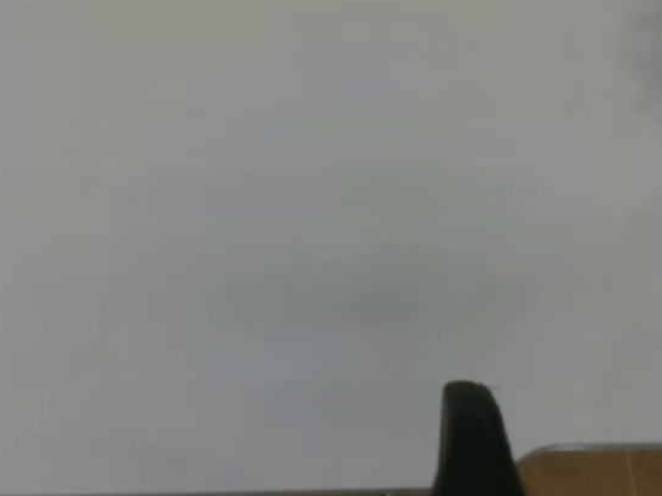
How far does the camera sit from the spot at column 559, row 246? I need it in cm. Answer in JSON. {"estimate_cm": 50.9}
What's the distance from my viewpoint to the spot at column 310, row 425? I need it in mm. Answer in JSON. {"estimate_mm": 462}
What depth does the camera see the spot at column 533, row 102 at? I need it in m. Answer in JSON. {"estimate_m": 0.562}
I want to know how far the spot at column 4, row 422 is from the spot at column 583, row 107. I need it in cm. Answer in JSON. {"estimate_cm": 45.7}
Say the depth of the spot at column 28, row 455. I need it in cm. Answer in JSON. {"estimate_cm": 46.0}
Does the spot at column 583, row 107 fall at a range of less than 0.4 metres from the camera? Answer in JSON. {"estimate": false}
